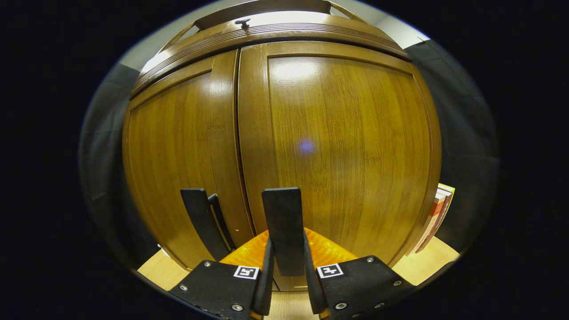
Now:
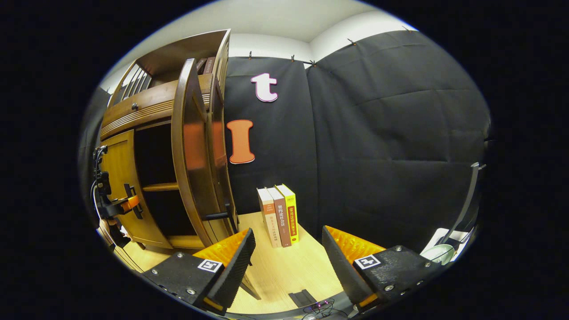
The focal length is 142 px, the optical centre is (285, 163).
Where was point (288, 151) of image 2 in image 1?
hidden
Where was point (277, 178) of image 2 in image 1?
hidden
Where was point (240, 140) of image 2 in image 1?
hidden
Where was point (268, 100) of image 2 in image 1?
hidden
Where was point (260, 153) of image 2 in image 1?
hidden
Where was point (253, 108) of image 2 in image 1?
hidden
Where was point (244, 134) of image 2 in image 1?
hidden
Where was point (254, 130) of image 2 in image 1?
hidden
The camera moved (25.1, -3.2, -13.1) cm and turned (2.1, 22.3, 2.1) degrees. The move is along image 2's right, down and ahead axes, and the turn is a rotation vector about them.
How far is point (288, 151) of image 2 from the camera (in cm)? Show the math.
Same point in image 1: hidden, so can't triangulate
Depth by eye ≈ 73.8 cm
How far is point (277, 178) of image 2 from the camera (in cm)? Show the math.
Same point in image 1: hidden, so can't triangulate
Depth by eye ≈ 72.5 cm
